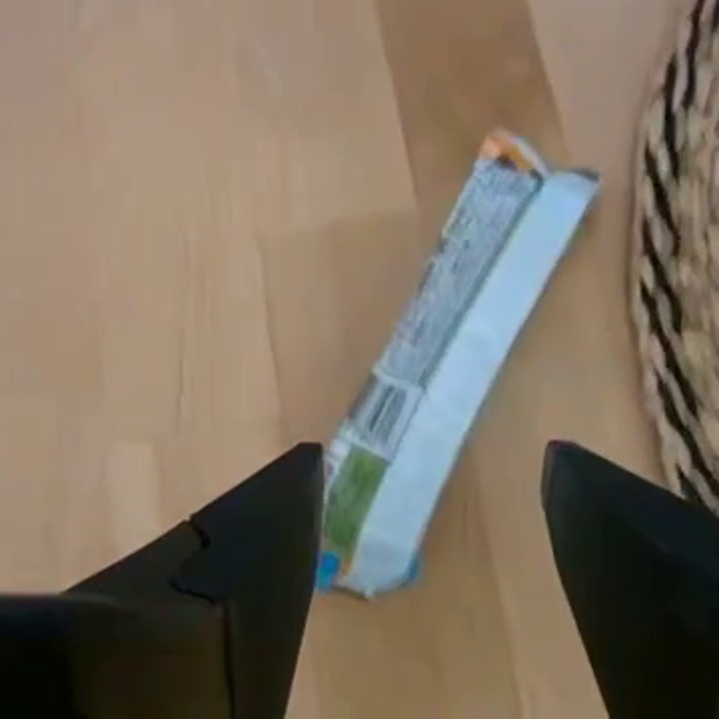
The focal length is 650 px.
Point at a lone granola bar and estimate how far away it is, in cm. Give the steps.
Position in the image: (456, 364)
Endpoints: (385, 347), (486, 395)
Size in pixels = sqrt((486 - 385)^2 + (395 - 347)^2) = 112 px
Real size: about 2.6 cm
Depth = focal length * real size / size in pixels = 650 * 2.6 / 112 = 15.1 cm
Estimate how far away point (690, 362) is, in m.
0.17
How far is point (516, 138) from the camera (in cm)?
18.8
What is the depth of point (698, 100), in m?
0.19
